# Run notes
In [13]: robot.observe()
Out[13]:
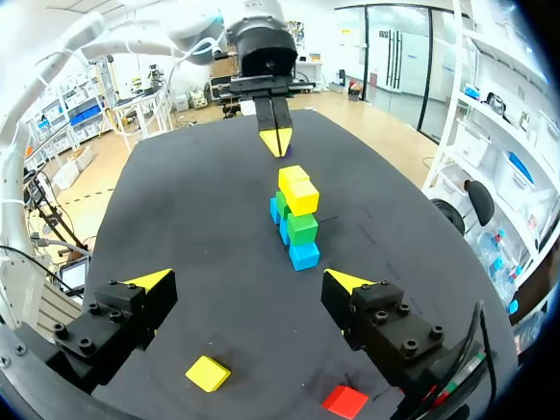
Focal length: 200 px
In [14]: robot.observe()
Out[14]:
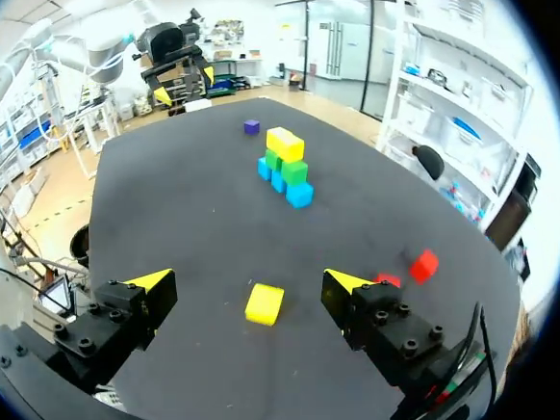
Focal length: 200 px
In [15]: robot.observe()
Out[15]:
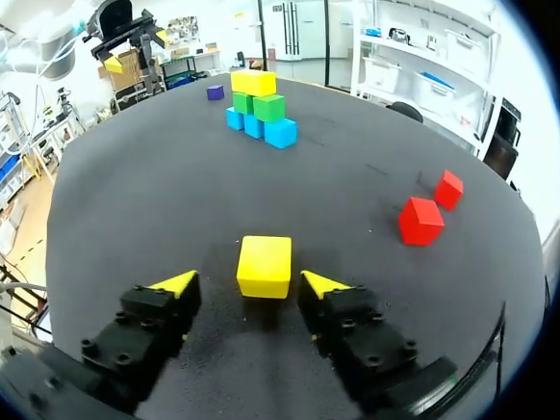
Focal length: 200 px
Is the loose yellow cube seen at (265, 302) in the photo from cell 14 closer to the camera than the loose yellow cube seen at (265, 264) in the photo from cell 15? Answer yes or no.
no
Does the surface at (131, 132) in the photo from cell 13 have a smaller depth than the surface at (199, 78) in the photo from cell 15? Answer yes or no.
yes
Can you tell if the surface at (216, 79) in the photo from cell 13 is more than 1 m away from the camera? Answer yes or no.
yes
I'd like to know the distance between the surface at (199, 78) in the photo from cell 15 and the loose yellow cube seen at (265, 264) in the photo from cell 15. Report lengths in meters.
4.66 m
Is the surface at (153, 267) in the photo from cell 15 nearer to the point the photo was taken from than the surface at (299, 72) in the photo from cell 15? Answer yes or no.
yes
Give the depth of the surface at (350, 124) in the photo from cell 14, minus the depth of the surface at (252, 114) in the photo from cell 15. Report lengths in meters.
2.48 m
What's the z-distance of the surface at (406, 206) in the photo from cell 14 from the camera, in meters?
0.34 m
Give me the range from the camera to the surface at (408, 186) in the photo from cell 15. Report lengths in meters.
0.20 m
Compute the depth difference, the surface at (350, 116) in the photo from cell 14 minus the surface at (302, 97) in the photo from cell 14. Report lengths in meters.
-0.56 m
